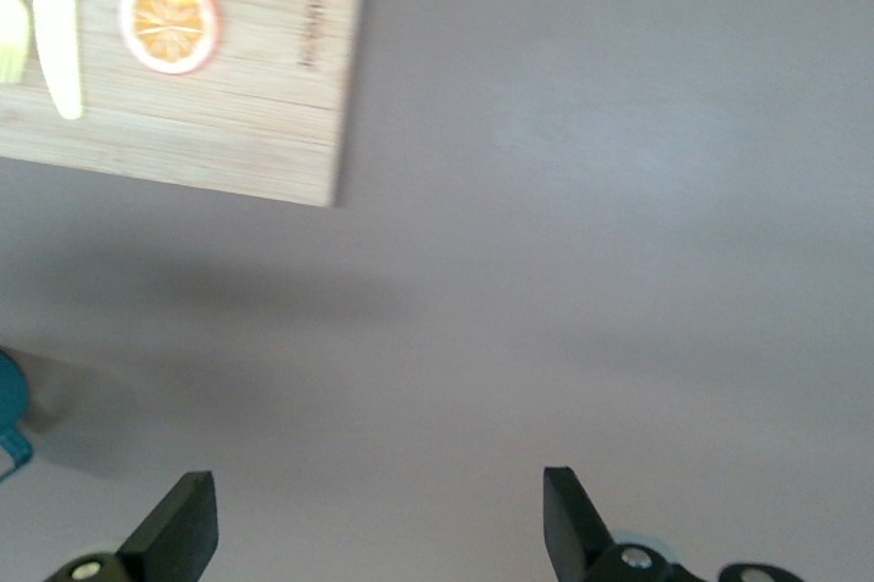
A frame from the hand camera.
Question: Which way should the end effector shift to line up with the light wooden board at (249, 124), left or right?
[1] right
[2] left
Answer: 2

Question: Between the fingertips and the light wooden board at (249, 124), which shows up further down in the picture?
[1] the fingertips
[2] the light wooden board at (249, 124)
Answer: 1

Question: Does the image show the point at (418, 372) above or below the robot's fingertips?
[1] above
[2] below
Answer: 1

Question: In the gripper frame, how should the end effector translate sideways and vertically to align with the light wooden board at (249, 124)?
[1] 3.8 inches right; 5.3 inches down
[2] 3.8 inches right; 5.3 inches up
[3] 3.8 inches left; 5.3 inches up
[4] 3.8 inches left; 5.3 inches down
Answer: 3

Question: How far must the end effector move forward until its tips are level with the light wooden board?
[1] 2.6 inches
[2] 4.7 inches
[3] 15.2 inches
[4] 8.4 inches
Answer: 4

